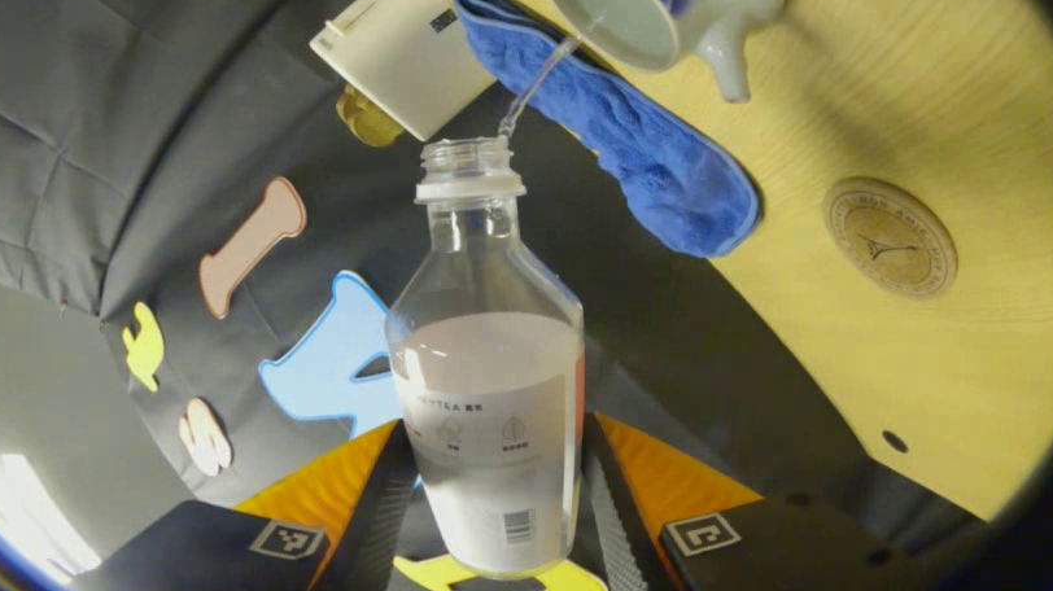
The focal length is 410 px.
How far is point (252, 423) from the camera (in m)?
0.661
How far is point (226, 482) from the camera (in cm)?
67.7
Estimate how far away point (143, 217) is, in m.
0.576
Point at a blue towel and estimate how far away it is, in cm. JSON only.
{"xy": [693, 197], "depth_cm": 32.3}
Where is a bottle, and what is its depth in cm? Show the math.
Pixel: (485, 333)
Edges: (391, 359), (583, 357)
Size in the image = √((583 - 391)² + (359 - 357)²) = 192 px
True size ≈ 5.3 cm
Depth = focal length · true size / size in the image = 410 · 5.3 / 192 = 11.3 cm
